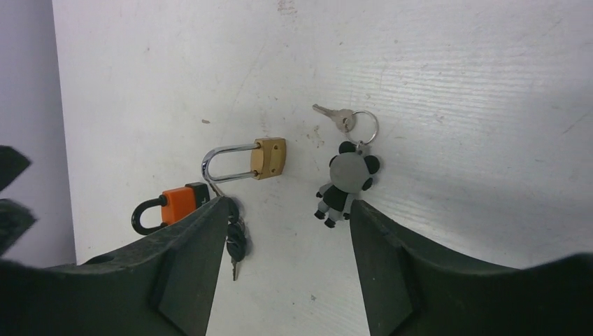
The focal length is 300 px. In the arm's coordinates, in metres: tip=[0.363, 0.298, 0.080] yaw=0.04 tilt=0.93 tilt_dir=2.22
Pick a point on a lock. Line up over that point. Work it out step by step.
Lock: pixel (268, 147)
Where the gripper would land: (345, 184)
Gap right in the image ≈ -0.060 m
Gap up in the image ≈ 0.020 m
Image right, in the arm's axes = (cos(yaw), sin(yaw)) = (cos(0.04), sin(0.04)) = (0.999, 0.040)
Image up, in the arm's axes = (-sin(yaw), cos(yaw)) = (-0.040, 0.999)
Move = gap right * image right + gap up * image up = -0.060 * (0.999, 0.040) + 0.020 * (-0.040, 0.999) = (-0.061, 0.018) m
Goal = tip + move = (0.363, 0.298) + (-0.061, 0.018) = (0.302, 0.316) m
Length of the move = sqrt((-0.061)^2 + 0.018^2) = 0.064 m
Lined up before the move (within 0.02 m)? 0.064 >= 0.02, so no
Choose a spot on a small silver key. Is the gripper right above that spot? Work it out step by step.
Small silver key: pixel (343, 117)
Where the gripper would land: (345, 184)
Gap right in the image ≈ -0.009 m
Gap up in the image ≈ 0.042 m
Image right, in the arm's axes = (cos(yaw), sin(yaw)) = (cos(0.04), sin(0.04)) = (0.999, 0.040)
Image up, in the arm's axes = (-sin(yaw), cos(yaw)) = (-0.040, 0.999)
Move = gap right * image right + gap up * image up = -0.009 * (0.999, 0.040) + 0.042 * (-0.040, 0.999) = (-0.011, 0.042) m
Goal = tip + move = (0.363, 0.298) + (-0.011, 0.042) = (0.352, 0.340) m
Length of the move = sqrt((-0.011)^2 + 0.042^2) = 0.043 m
Lined up (within 0.02 m)? 0.043 >= 0.02, so no
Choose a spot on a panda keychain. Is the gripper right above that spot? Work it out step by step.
Panda keychain: pixel (354, 166)
Where the gripper would land: (345, 184)
Gap right in the image ≈ 0.006 m
Gap up in the image ≈ 0.013 m
Image right, in the arm's axes = (cos(yaw), sin(yaw)) = (cos(0.04), sin(0.04)) = (0.999, 0.040)
Image up, in the arm's axes = (-sin(yaw), cos(yaw)) = (-0.040, 0.999)
Move = gap right * image right + gap up * image up = 0.006 * (0.999, 0.040) + 0.013 * (-0.040, 0.999) = (0.005, 0.013) m
Goal = tip + move = (0.363, 0.298) + (0.005, 0.013) = (0.368, 0.311) m
Length of the move = sqrt(0.005^2 + 0.013^2) = 0.014 m
Lined up (within 0.02 m)? 0.014 < 0.02, so yes
